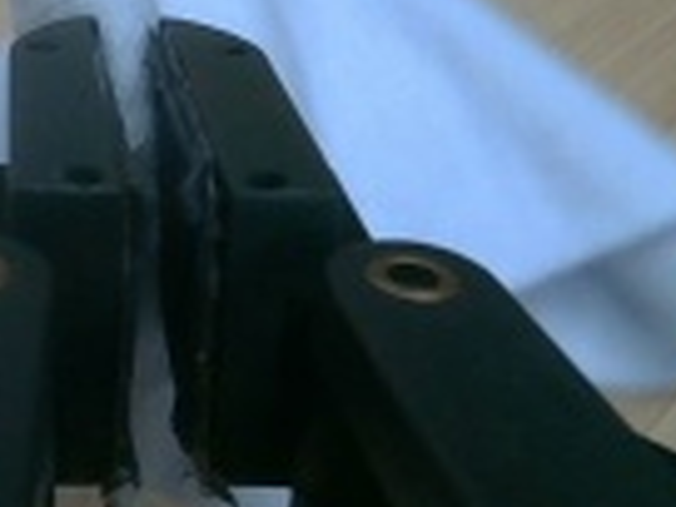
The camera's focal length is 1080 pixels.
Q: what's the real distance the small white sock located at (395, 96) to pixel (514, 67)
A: 2.2 centimetres
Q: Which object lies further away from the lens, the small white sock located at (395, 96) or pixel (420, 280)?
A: the small white sock located at (395, 96)
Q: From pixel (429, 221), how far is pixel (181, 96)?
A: 8.8 centimetres
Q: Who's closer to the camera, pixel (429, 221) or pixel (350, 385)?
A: pixel (350, 385)
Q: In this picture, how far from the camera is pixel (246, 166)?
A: 8.8 centimetres
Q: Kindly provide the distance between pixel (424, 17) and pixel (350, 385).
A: 12.6 centimetres
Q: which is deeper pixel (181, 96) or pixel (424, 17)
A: pixel (424, 17)
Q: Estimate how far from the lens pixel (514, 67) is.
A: 19.2 centimetres
